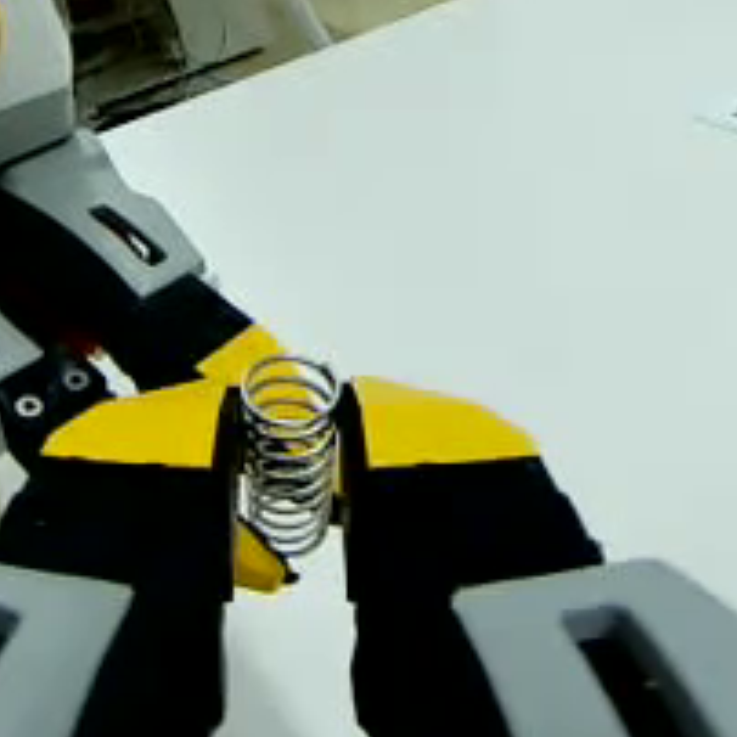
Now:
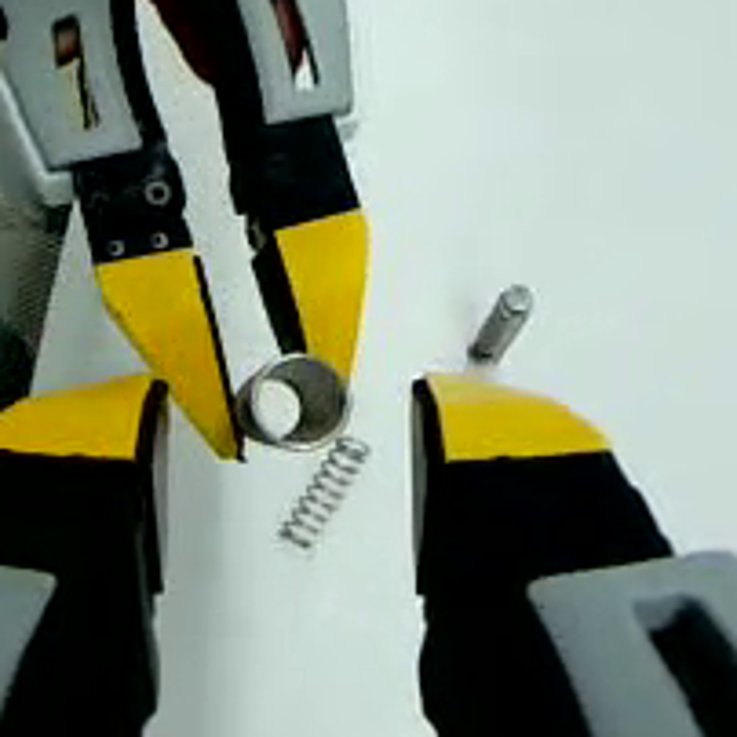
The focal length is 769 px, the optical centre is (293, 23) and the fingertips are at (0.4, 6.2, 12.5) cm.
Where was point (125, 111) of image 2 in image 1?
[17, 334]
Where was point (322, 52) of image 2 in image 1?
[159, 236]
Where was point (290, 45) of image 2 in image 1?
[129, 242]
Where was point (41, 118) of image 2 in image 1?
out of view
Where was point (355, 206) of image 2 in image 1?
[250, 322]
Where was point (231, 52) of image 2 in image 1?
[83, 266]
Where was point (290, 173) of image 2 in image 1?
[182, 323]
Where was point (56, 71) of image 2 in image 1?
out of view
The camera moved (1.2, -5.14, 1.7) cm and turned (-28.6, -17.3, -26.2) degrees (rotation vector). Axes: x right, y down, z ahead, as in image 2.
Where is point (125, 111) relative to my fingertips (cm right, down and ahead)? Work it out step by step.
Same point in image 1: (17, 334)
Lens distortion: too large to triangulate
Depth ≈ 16.1 cm
Right of the camera = (x − centre x) × depth ÷ focal length = (125 − 293) × 16.1 ÷ 769 = -3.5 cm
Down from the camera = (y − centre y) × depth ÷ focal length = (111 − 23) × 16.1 ÷ 769 = 1.8 cm
From the fingertips = (right, down, depth) − fingertips = (-3.5, 1.8, 16.1) − (0.4, 6.2, 12.5) = (-3.9, -4.4, 3.6) cm
Is that point where the fingertips would close? no
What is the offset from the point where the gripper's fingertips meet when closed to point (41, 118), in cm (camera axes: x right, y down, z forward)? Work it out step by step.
Same point in image 1: out of view, so can't triangulate
Depth ≈ 15.7 cm
Right of the camera ≈ -5.4 cm
Down from the camera ≈ 2.0 cm
From the fingertips = (right, down, depth) − fingertips = (-5.4, 2.0, 15.7) − (0.4, 6.2, 12.5) = (-5.8, -4.2, 3.2) cm
Is that point where the fingertips would close? no
